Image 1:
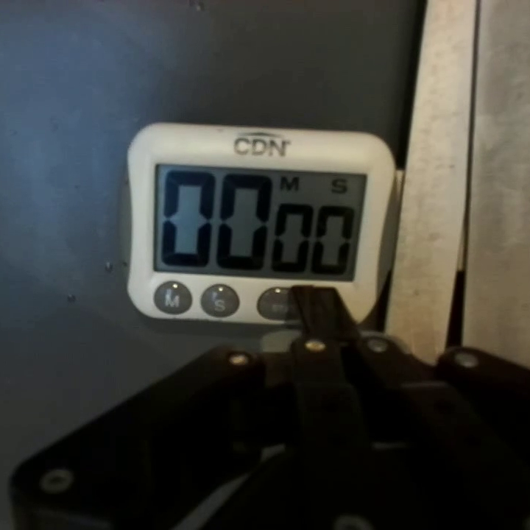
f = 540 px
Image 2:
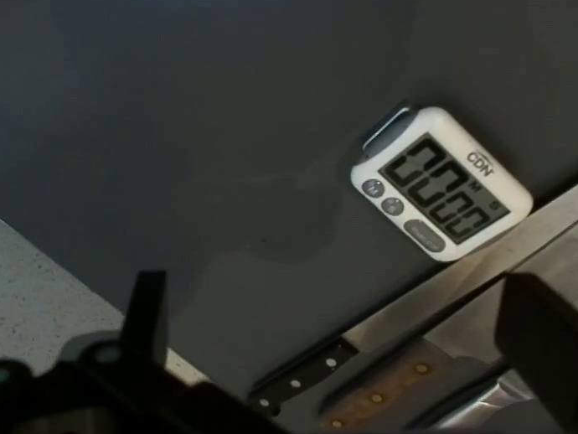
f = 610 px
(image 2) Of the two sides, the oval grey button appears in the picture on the right.
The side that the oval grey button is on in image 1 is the left.
